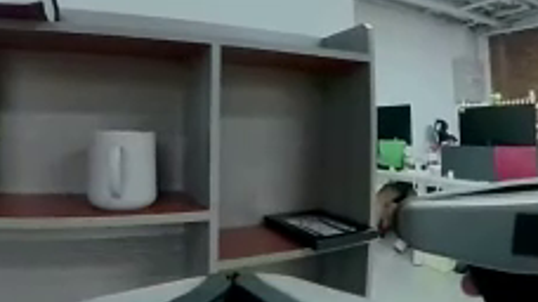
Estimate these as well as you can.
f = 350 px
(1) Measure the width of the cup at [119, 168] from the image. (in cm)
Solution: About 8.0 cm.
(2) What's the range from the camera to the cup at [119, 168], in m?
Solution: About 0.388 m.
